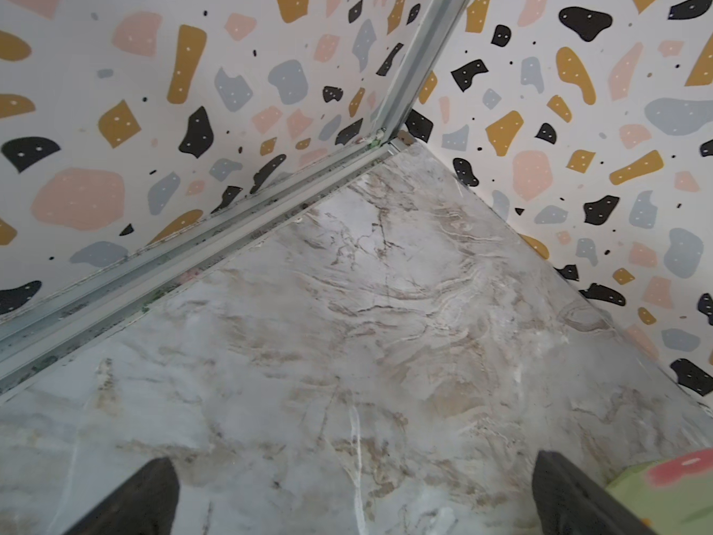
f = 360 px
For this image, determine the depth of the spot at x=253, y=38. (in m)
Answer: approx. 0.272 meters
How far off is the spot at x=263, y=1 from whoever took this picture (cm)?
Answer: approx. 25.8 centimeters
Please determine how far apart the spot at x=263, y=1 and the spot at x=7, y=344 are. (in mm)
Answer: approx. 286 millimeters
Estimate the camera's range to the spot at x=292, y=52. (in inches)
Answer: approx. 12.3 inches
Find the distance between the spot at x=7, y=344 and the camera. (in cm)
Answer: approx. 25.0 centimeters
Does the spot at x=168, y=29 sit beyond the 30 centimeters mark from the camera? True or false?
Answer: false
